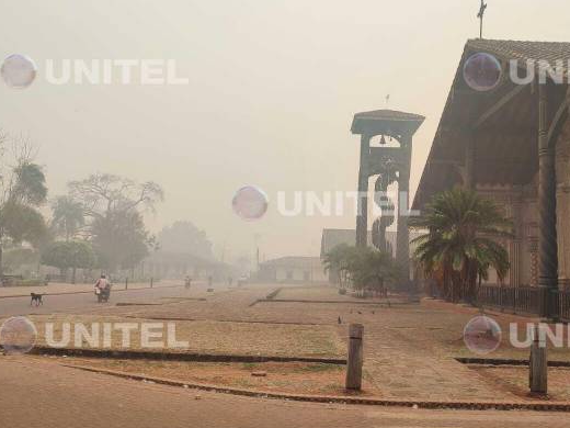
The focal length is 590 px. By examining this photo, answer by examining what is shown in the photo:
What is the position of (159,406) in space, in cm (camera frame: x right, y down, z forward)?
(-146, 224, 694)

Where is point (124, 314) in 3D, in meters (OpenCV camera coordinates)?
(-5.43, 3.39, 20.15)

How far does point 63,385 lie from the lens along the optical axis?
7.81 meters

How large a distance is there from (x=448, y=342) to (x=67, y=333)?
8888 millimetres

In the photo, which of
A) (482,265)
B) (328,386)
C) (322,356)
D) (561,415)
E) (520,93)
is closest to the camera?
(561,415)

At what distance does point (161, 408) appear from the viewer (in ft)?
22.4

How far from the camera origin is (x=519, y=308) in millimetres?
17366

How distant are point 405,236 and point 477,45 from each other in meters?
24.7

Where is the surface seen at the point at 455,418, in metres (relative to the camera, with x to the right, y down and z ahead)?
(1.97, 2.36, 6.76)

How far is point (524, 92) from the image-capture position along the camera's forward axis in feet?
61.0

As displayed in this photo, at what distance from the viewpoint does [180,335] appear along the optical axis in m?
14.1

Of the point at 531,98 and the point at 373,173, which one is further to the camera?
the point at 373,173

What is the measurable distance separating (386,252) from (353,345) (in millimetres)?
26550

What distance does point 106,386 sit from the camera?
792 cm

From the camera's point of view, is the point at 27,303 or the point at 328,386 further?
the point at 27,303

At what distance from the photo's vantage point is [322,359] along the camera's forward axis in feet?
34.4

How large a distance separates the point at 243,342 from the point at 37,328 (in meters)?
5.61

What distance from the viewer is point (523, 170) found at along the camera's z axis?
23.4m

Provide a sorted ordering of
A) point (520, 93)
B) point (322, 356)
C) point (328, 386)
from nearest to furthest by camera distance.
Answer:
point (328, 386), point (322, 356), point (520, 93)

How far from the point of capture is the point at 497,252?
558 inches

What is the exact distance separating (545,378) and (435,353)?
3.88 meters

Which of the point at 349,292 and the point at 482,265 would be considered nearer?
the point at 482,265

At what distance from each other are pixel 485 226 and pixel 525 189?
1068 cm
